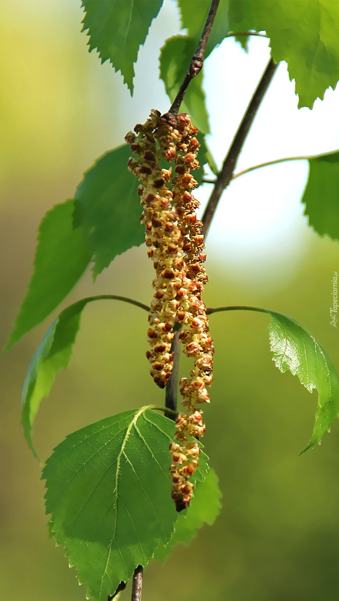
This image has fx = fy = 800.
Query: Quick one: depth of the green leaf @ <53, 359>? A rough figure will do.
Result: 7 in.
